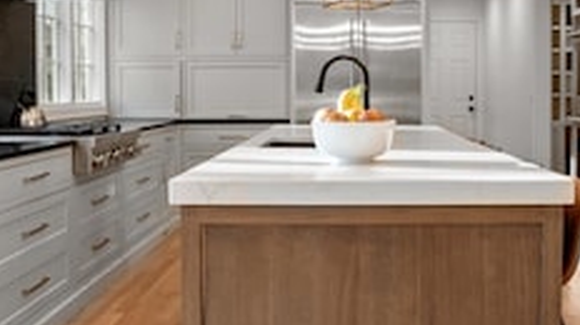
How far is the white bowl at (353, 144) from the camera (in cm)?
239.1
